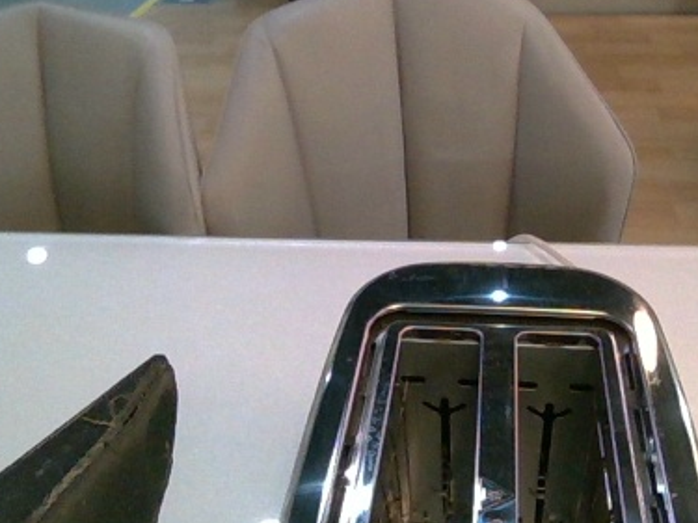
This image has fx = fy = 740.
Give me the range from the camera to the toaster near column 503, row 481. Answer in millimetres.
Depth: 276 millimeters.

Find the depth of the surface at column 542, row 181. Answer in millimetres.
It's about 890 millimeters away.

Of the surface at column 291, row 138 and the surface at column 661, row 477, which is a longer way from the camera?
The surface at column 291, row 138, it's more distant.

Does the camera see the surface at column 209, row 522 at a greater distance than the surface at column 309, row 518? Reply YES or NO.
YES

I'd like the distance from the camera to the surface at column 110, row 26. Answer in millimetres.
About 859 millimeters from the camera.

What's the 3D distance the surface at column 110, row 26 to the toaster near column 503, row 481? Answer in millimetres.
Estimated: 756 millimeters.

